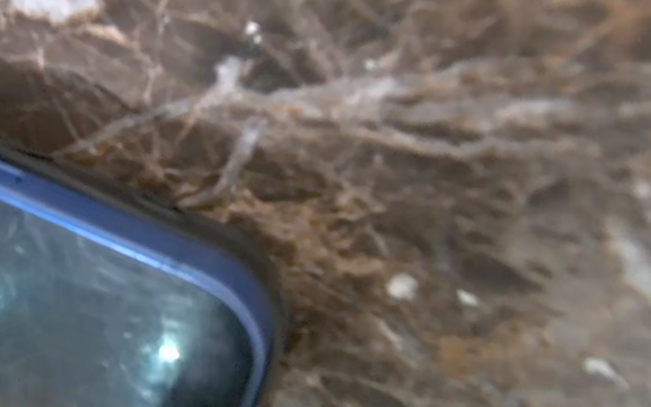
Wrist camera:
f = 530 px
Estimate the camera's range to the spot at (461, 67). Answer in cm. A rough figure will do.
8cm
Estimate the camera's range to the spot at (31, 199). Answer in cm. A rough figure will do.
7cm
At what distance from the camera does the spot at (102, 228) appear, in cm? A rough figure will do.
7cm
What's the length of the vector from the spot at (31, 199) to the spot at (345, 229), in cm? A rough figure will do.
5cm
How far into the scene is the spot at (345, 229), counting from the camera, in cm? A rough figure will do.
8cm
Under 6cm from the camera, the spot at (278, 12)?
no
